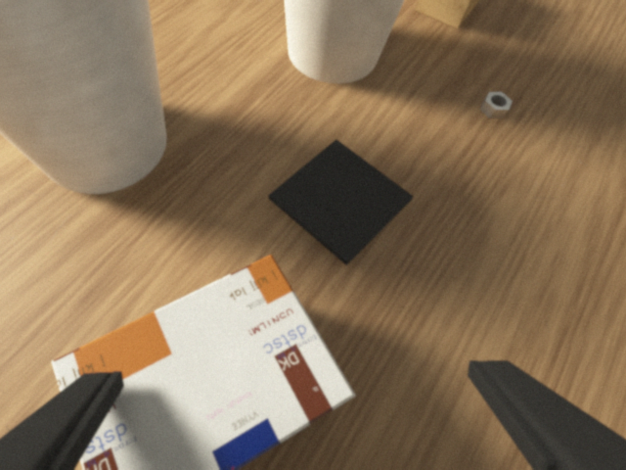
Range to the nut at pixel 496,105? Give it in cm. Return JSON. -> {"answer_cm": 23.4}
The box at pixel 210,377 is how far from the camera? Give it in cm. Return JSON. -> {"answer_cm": 11.1}
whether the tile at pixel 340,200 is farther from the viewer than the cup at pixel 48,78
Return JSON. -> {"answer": true}
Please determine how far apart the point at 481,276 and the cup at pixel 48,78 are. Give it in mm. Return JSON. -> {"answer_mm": 179}
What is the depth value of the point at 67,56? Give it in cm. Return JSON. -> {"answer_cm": 11.5}
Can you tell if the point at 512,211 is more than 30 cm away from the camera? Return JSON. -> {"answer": false}
